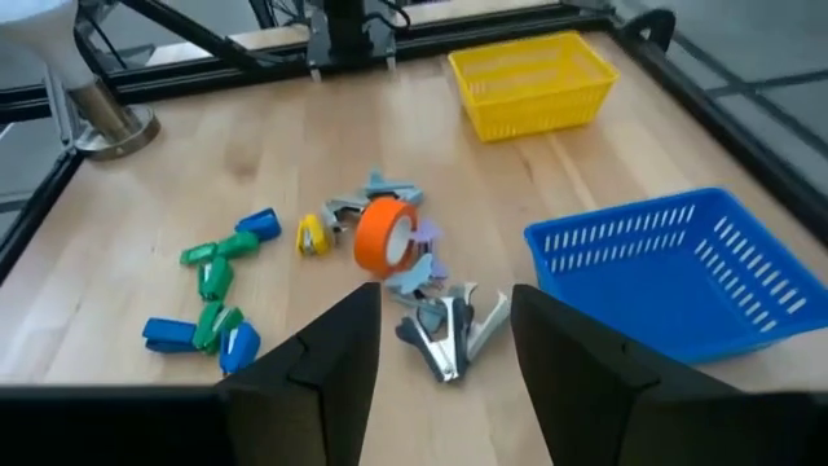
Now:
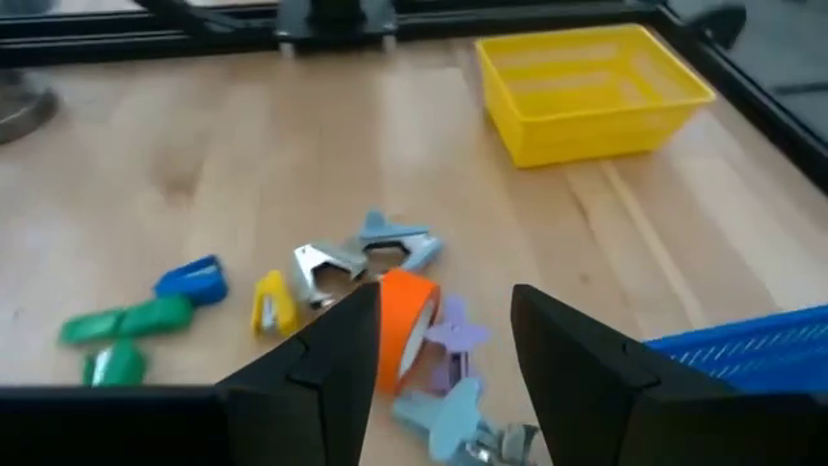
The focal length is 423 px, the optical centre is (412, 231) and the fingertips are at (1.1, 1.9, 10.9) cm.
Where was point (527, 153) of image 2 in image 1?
[486, 130]
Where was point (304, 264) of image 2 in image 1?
[330, 209]
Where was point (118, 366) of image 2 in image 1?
[217, 274]
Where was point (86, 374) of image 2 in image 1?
[200, 277]
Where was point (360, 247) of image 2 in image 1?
[365, 195]
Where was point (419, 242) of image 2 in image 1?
[406, 193]
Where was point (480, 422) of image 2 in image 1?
[433, 275]
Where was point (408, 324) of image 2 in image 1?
[386, 225]
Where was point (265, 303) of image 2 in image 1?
[305, 233]
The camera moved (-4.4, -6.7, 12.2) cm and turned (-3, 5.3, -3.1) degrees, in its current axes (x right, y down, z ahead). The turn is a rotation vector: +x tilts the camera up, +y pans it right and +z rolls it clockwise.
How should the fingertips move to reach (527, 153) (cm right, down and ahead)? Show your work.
Same point in image 1: (486, 130)
Lens distortion: small
Corrected for the turn = (486, 130) rotated by (3, -5.3, 3.1) degrees = (453, 111)
Disparity in x = 453 − 527 = -74 px
Pixels from centre = 453 − 412 = 41 px
Depth = (focal length × move right − pixels from centre × move ahead) ÷ disparity = (423 × (-4.4) − 41 × 12.2) ÷ (-74) = (-1861.2 − 500.2) ÷ (-74) = -2361.4 ÷ (-74) = 31.9 cm
Right of the camera = (x − centre x) × depth ÷ focal length = (527 − 412) × 31.9 ÷ 423 = 8.7 cm
Down from the camera = (y − centre y) × depth ÷ focal length = (153 − 231) × 31.9 ÷ 423 = -5.9 cm
Offset = (right, down, depth) − fingertips = (8.7, -5.9, 31.9) − (1.1, 1.9, 10.9) = (7.6, -7.8, 21.0) cm
Would the fingertips close on that exact spot? no
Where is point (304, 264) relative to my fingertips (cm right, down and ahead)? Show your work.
Same point in image 1: (330, 209)
Lens distortion: small
Corrected for the turn = (330, 209) rotated by (3, -5.3, 3.1) degrees = (290, 180)
Disparity in y = 180 − 264 = -84 px
Pixels from centre = 180 − 231 = -51 px
Depth = (focal length × move down − pixels from centre × move ahead) ÷ disparity = (423 × (-6.7) − (-51) × 12.2) ÷ (-84) = (-2834.1 − (-622.2)) ÷ (-84) = -2211.9 ÷ (-84) = 26.3 cm
Right of the camera = (x − centre x) × depth ÷ focal length = (304 − 412) × 26.3 ÷ 423 = -6.7 cm
Down from the camera = (y − centre y) × depth ÷ focal length = (264 − 231) × 26.3 ÷ 423 = 2.1 cm
Offset = (right, down, depth) − fingertips = (-6.7, 2.1, 26.3) − (1.1, 1.9, 10.9) = (-7.8, 0.2, 15.4) cm
Would the fingertips close on that exact spot? no
